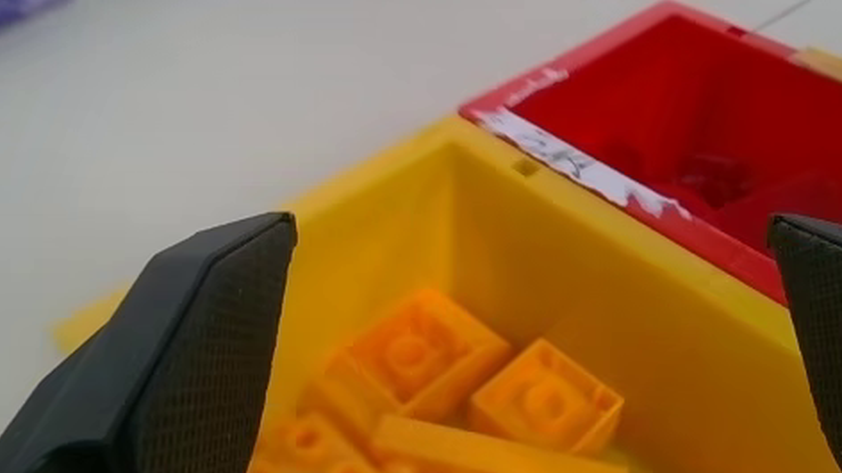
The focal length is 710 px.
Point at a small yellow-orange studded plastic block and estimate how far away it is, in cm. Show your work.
Position in the image: (425, 354)
Edge pixels: (364, 332), (445, 418)
Size in pixels = √((445 - 364)² + (418 - 332)²) = 118 px
Physical size ≈ 3.6 cm
Depth = focal length · physical size / size in pixels = 710 · 3.6 / 118 = 21.7 cm
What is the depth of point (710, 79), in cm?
28.2
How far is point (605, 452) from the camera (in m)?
0.209
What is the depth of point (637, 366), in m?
0.194
